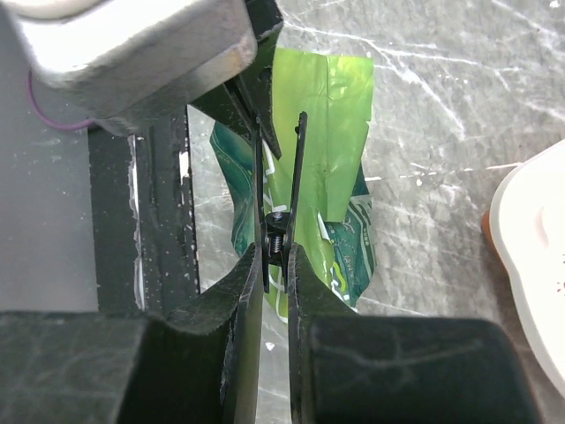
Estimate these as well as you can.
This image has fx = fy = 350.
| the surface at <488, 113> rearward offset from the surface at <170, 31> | 322 millimetres |
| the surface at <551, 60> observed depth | 387 millimetres |
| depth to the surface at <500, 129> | 384 millimetres |
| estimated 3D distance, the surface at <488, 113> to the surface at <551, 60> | 93 millimetres |
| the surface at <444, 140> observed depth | 386 millimetres |
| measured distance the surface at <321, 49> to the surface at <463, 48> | 161 millimetres |
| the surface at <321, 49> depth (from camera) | 402 millimetres |
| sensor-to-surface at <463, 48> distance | 393 millimetres |
